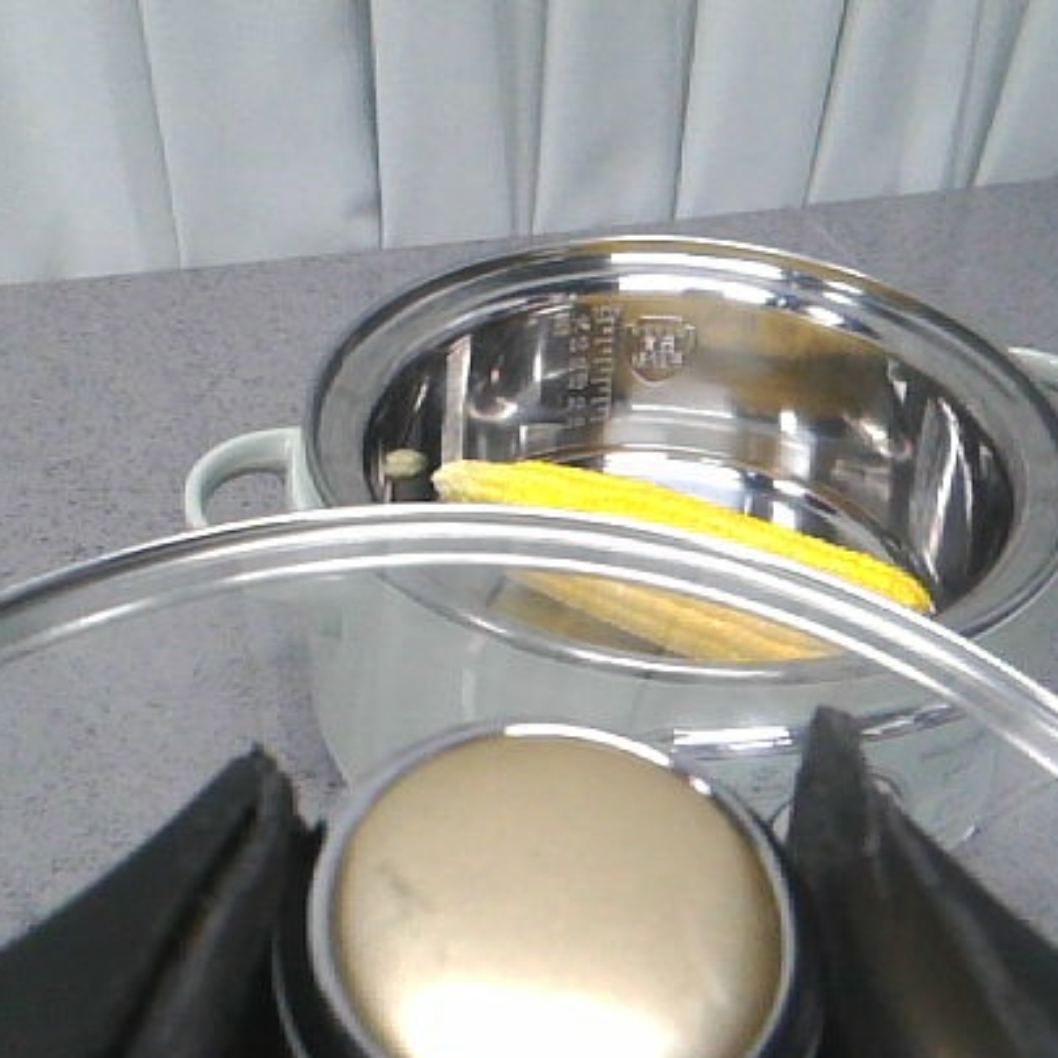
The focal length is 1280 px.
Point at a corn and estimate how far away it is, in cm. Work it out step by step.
Position in the image: (555, 484)
Opposite edges: (442, 466), (910, 575)
Span in pixels = √((910 − 442)² + (575 − 466)²) = 481 px
Real span ≈ 16.8 cm
Distance from the camera = focal length × real span / span in pixels = 1280 × 16.8 / 481 = 44.7 cm
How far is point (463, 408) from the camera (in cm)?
46.1
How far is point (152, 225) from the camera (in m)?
0.709
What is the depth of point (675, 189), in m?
0.811
